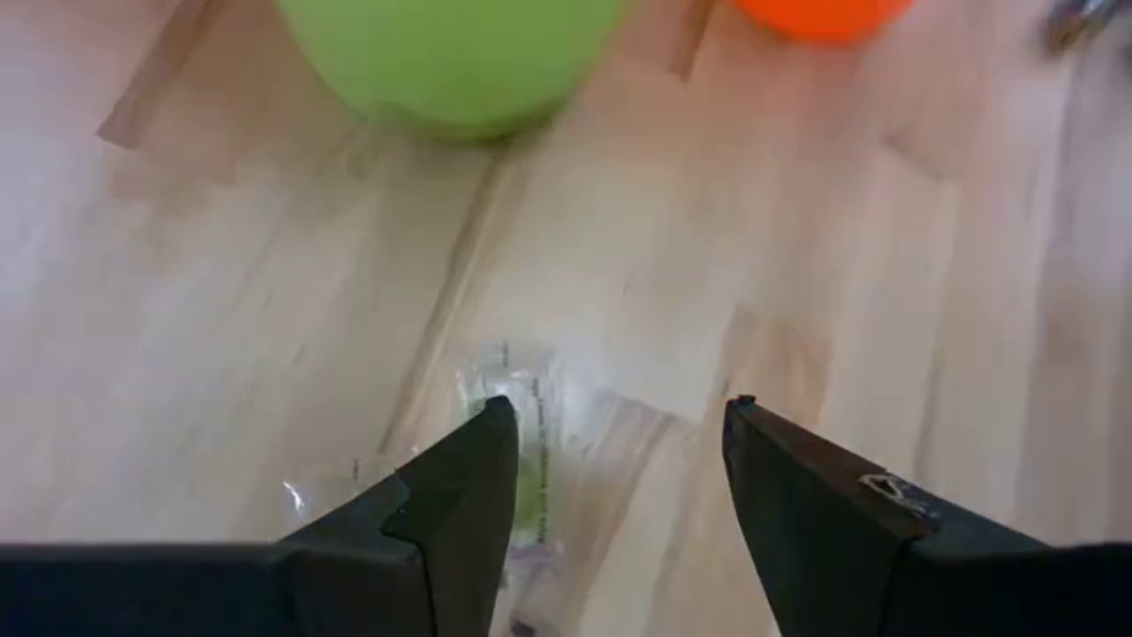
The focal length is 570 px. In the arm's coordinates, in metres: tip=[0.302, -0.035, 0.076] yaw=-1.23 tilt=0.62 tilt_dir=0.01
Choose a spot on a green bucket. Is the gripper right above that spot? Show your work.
Green bucket: at (469, 64)
Spot straight below the gripper: (544, 439)
Gap right in the picture ≈ -0.031 m
Gap up in the picture ≈ 0.095 m
Picture right, in the arm's axes = (cos(yaw), sin(yaw)) = (cos(-1.23), sin(-1.23)) = (0.334, -0.942)
Picture up, in the arm's axes = (-sin(yaw), cos(yaw)) = (0.942, 0.334)
Move = gap right × picture right + gap up × picture up = -0.031 × (0.334, -0.942) + 0.095 × (0.942, 0.334) = (0.079, 0.061) m
Goal = tip + move = (0.302, -0.035) + (0.079, 0.061) = (0.381, 0.026) m
Distance to move = √(0.079² + 0.061²) = 0.100 m
Lined up (within 0.02 m)? 0.100 ≥ 0.02, so no
